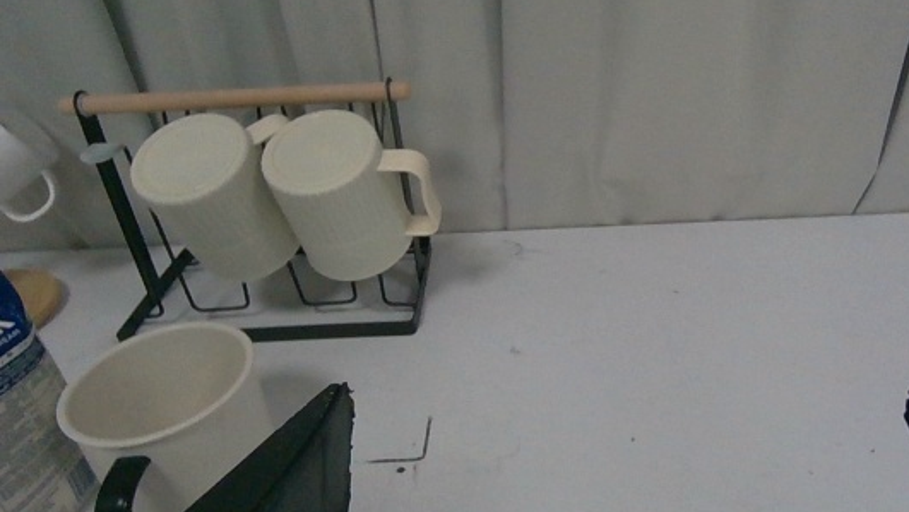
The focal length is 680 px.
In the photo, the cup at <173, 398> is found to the left of the gripper.
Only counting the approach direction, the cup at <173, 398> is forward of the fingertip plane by 22.9 centimeters.
